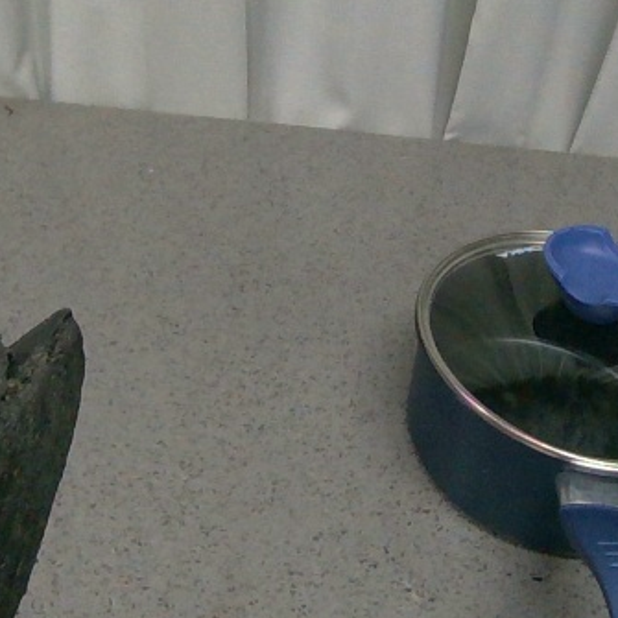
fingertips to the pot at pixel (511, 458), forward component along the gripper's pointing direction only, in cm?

About 15.3 centimetres, forward only.

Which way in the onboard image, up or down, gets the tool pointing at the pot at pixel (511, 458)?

It has to go down to point at the pot at pixel (511, 458).

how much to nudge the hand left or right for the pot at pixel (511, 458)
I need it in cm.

7.9 centimetres right to line up with the pot at pixel (511, 458).

